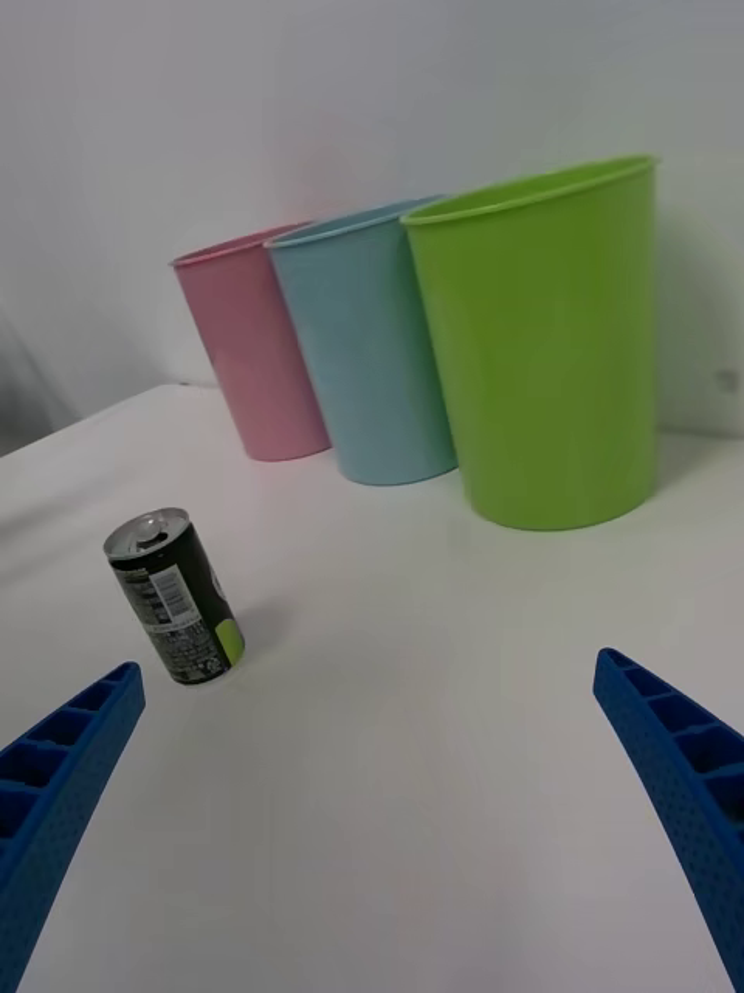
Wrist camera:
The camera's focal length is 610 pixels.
Q: width of the can @ [163, 567]? Roughly is fine.
A: Approx. 5 cm.
Q: Based on this photo, what's the distance between the pink bin @ [236, 301] and the can @ [163, 567]? Roughly is fine.
A: Approx. 33 cm.
Q: The green bin @ [541, 326] — how wide is it in reality? Roughly is fine.
A: Approx. 14 cm.
Q: What's the real length of the green bin @ [541, 326], longest dimension? Roughly is fine.
A: Approx. 26 cm.
Q: which is nearer, the pink bin @ [236, 301] or the can @ [163, 567]
A: The can.
